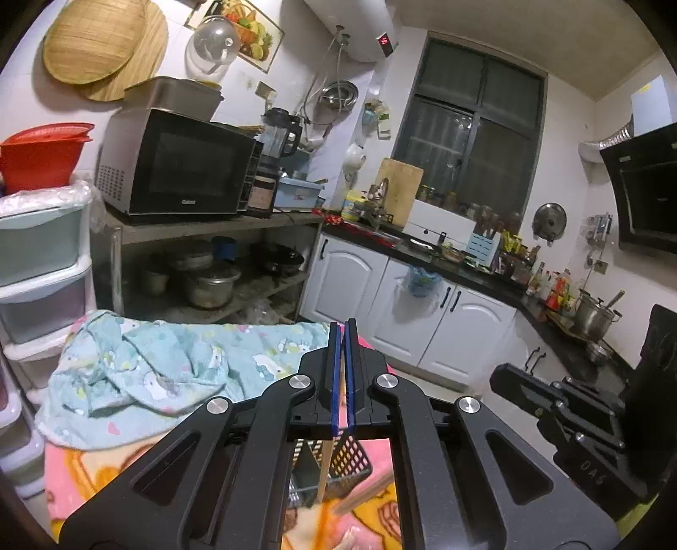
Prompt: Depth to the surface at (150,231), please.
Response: roughly 51.1 centimetres

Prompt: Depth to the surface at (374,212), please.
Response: roughly 178.7 centimetres

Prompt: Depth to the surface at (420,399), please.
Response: roughly 6.7 centimetres

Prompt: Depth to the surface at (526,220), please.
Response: roughly 156.6 centimetres

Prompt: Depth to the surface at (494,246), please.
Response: roughly 167.7 centimetres

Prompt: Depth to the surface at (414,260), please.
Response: roughly 138.0 centimetres

